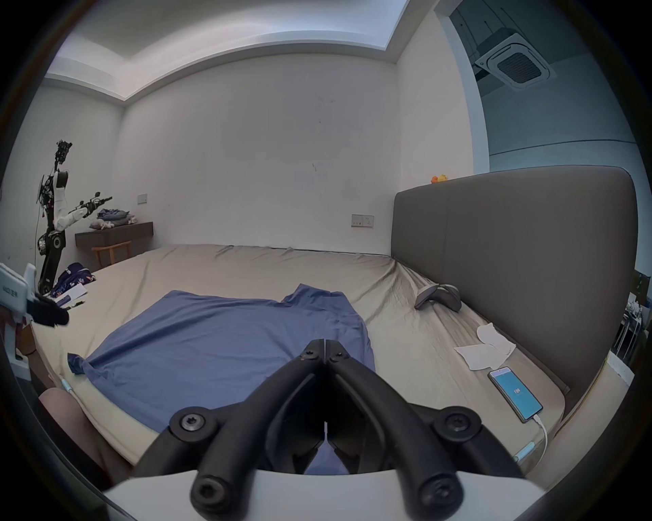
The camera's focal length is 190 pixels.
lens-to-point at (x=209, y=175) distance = 1.305 meters
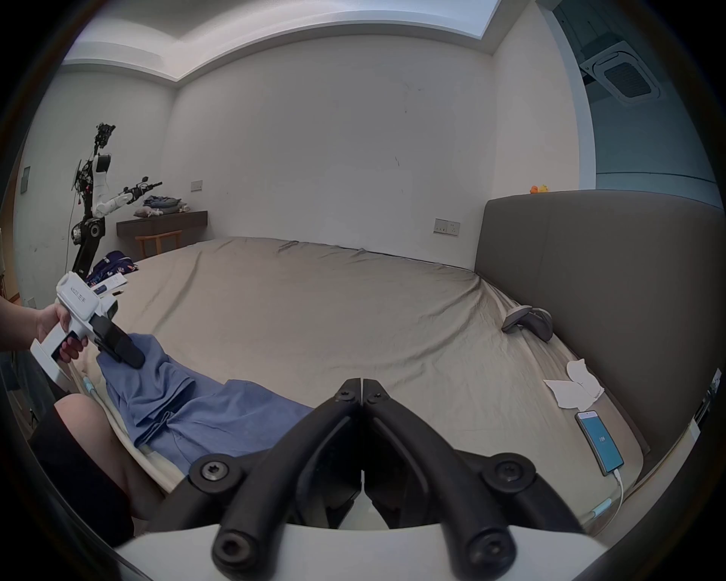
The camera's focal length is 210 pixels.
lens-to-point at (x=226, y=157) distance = 1.330 meters
